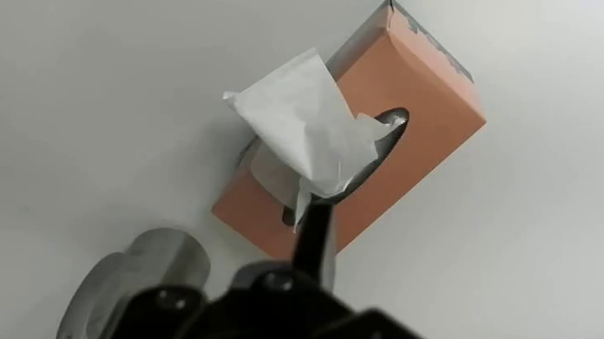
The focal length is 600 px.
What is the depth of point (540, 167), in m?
0.66
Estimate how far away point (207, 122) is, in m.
0.64
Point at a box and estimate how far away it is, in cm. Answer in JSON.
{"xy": [395, 70], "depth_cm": 48.1}
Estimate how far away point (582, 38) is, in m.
0.59
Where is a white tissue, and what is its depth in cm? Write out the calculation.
Pixel: (315, 152)
Opposite edges: (258, 81), (352, 179)
Size in the image = √((352 - 258)² + (179 - 81)²) = 136 px
Physical size ≈ 9.8 cm
Depth = focal length × physical size / size in the image = 600 × 9.8 / 136 = 43.2 cm
